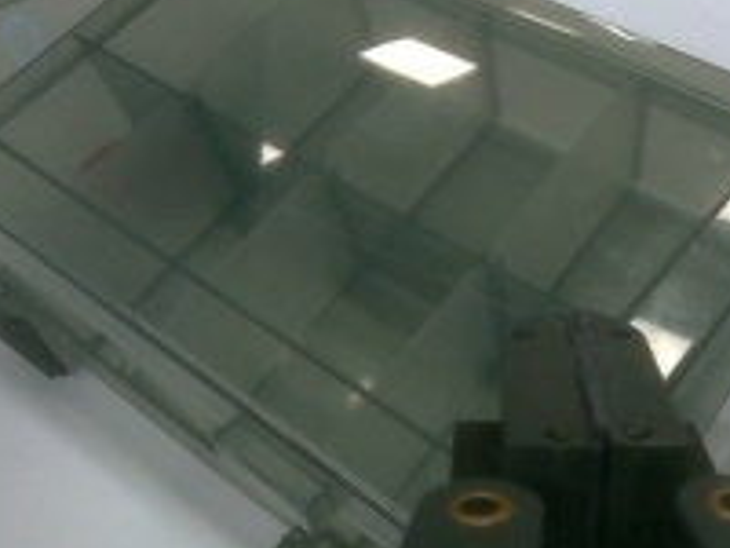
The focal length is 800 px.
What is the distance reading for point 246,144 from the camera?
21.5 centimetres

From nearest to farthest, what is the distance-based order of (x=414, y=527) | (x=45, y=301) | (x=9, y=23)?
(x=414, y=527), (x=45, y=301), (x=9, y=23)

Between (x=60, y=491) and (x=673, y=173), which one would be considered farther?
(x=60, y=491)

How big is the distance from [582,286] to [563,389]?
80 millimetres

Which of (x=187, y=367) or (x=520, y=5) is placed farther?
(x=520, y=5)

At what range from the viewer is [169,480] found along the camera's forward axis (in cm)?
20.4

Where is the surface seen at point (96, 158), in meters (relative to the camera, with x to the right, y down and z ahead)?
(-0.064, -0.028, 0.209)

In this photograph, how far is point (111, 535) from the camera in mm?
199

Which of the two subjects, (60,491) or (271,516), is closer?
(271,516)

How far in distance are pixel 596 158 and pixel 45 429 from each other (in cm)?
15.7

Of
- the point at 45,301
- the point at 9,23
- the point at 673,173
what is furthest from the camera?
the point at 9,23

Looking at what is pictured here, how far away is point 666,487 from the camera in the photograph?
0.237ft

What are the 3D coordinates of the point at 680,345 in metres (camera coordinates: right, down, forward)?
(0.061, 0.014, 0.145)

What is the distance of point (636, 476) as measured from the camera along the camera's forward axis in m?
0.073

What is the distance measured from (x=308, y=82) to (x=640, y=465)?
17.0cm

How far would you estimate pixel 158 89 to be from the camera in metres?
0.222

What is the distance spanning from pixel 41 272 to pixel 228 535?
0.073 metres

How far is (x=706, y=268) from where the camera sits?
155 mm

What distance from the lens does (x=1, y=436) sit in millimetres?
222

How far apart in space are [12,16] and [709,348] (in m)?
0.193

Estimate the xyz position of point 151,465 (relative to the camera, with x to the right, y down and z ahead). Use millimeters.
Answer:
(-52, 48, 207)

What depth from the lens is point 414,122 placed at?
214 mm

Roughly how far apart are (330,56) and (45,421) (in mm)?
123
